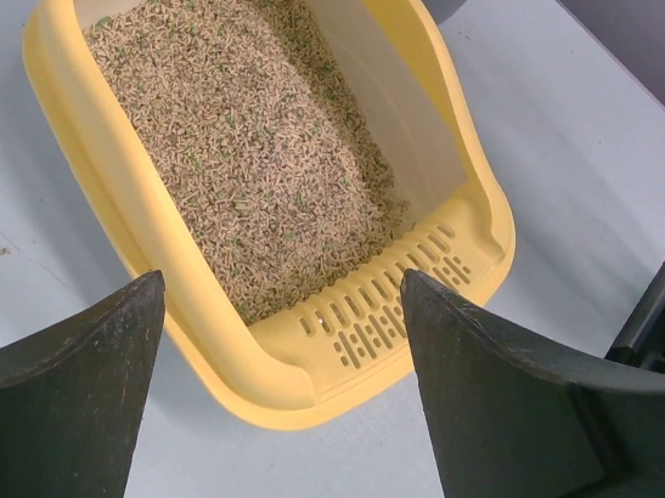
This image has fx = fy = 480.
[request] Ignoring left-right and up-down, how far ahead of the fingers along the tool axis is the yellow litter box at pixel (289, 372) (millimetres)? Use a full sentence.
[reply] The axial distance from the jaws to the yellow litter box is 30 mm.
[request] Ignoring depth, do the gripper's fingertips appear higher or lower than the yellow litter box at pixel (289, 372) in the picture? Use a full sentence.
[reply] The gripper's fingertips are higher in the picture.
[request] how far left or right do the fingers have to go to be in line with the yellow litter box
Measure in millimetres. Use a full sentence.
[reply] Taken left-right from the claw, the yellow litter box is located 3 mm right.
